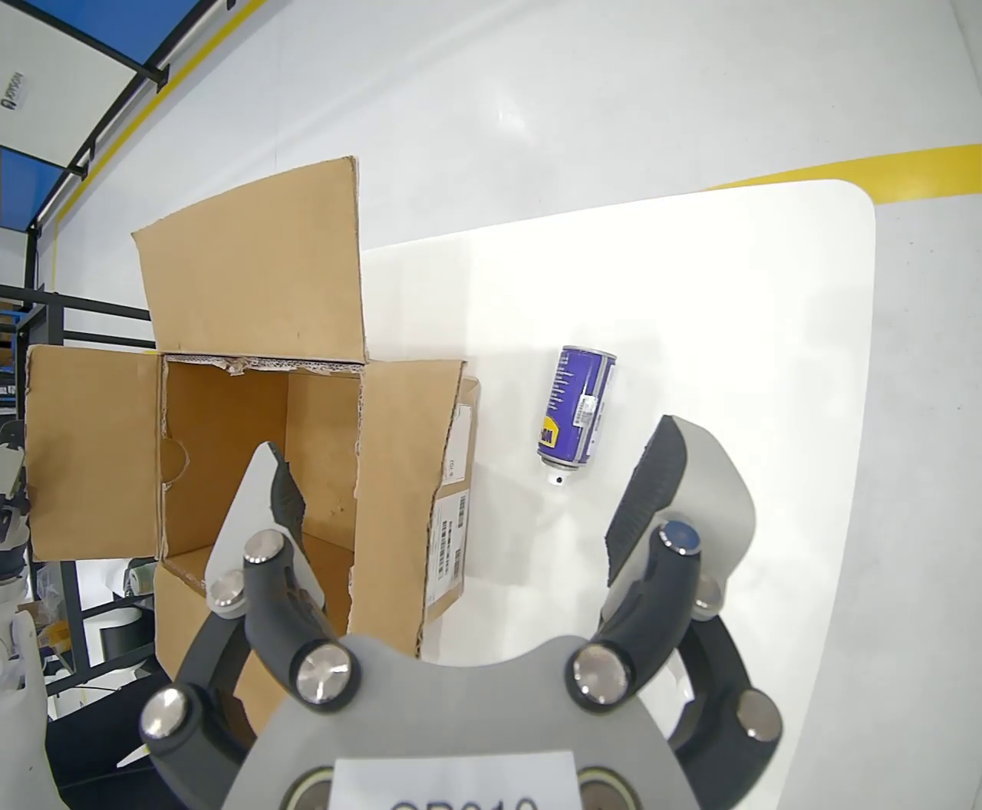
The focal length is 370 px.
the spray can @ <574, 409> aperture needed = 4.2 cm
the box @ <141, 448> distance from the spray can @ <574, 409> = 45.0 cm
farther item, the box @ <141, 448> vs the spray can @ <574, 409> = the box
